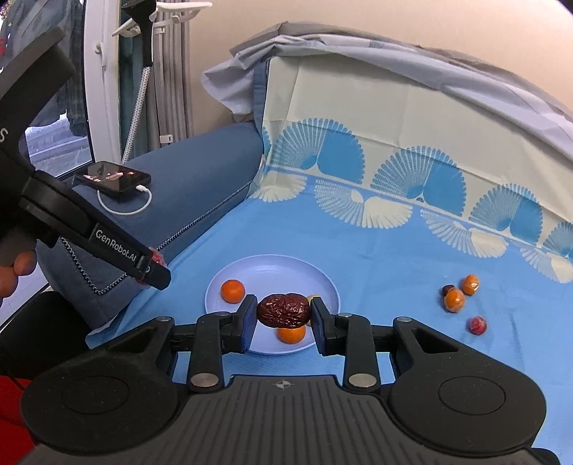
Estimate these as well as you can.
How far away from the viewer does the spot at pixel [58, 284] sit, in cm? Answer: 27.3 centimetres from the camera.
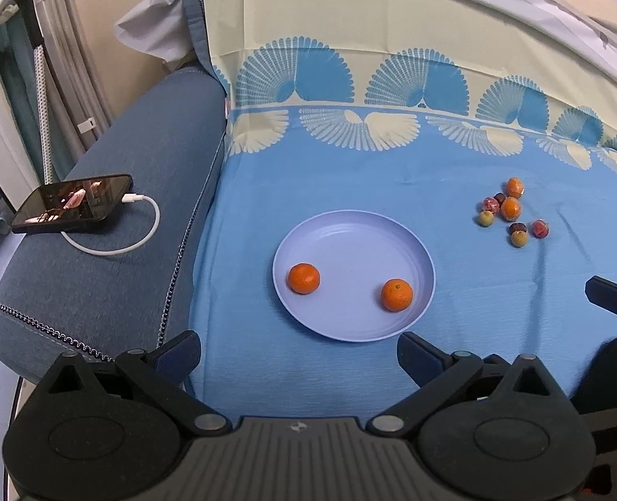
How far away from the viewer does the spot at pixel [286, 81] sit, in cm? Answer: 59.8 centimetres from the camera.
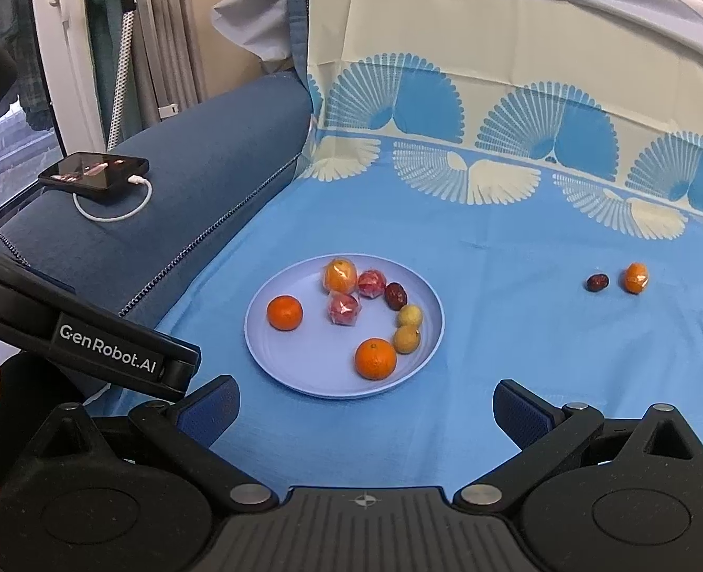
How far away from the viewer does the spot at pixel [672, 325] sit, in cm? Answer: 36.0 centimetres from the camera.
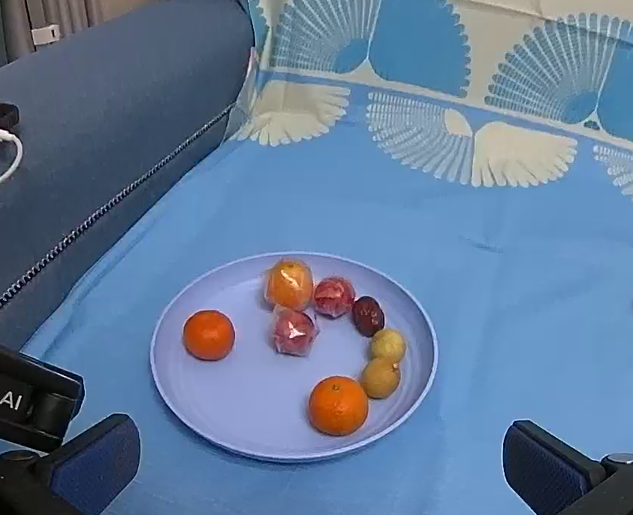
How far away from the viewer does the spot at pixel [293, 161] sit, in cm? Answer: 65.1 centimetres from the camera.
